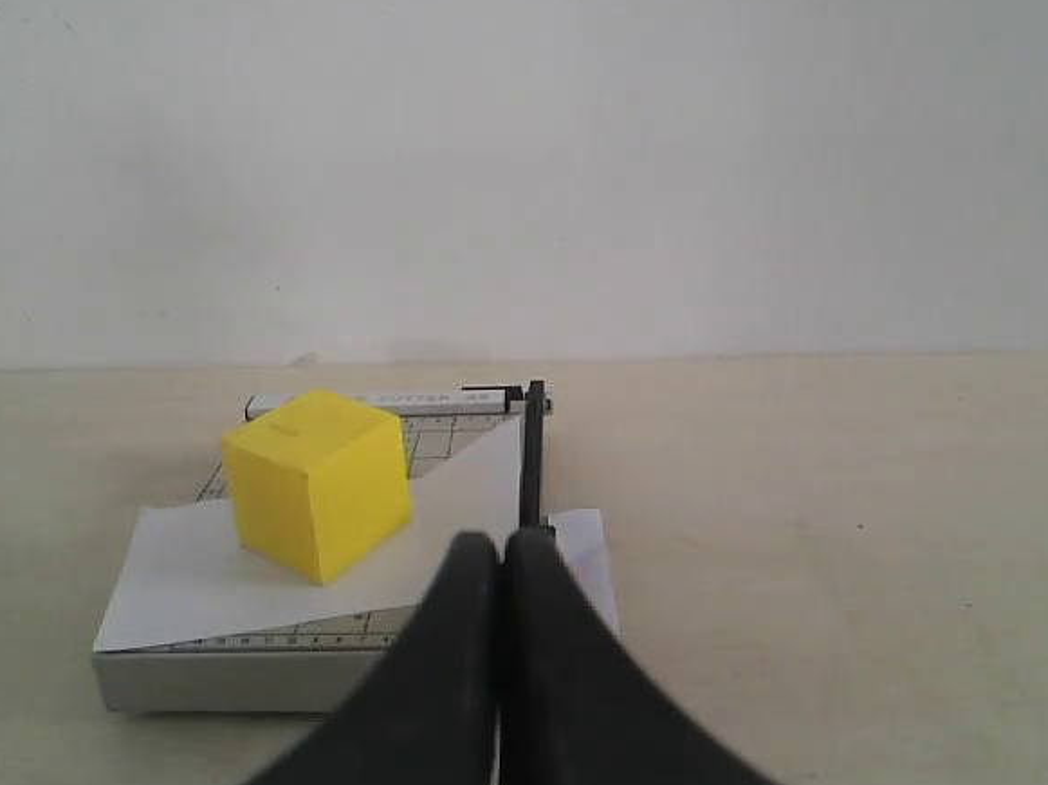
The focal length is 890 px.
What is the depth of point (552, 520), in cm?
50.5
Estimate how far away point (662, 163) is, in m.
0.630
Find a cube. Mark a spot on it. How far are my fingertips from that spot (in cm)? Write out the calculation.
Where the fingertips would meet: at (502, 597), depth ≈ 12.1 cm
Cube: at (316, 470), depth ≈ 39.3 cm
Forward = object depth - fingertip depth = 39.3 - 12.1 = 27.2 cm
Right of the fingertips ≈ -8.2 cm
Down from the fingertips ≈ 2.1 cm
Distance = √(forward² + right² + down²) = √(27.2² + (-8.2)² + 2.1²) = 28.5 cm
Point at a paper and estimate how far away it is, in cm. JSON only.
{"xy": [192, 583], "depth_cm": 41.8}
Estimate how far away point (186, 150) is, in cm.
65.9
